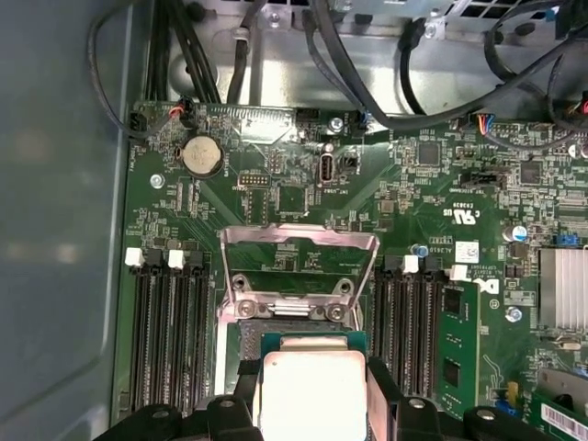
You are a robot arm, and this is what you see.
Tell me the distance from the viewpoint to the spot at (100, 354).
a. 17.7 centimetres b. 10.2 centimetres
a.
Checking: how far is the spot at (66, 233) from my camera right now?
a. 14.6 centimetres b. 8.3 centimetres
a.
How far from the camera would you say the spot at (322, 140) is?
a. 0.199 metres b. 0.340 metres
a.
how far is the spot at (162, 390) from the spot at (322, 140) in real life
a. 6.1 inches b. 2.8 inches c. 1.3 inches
a.
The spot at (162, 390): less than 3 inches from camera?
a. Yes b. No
b.
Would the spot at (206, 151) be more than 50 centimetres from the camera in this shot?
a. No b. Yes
a.
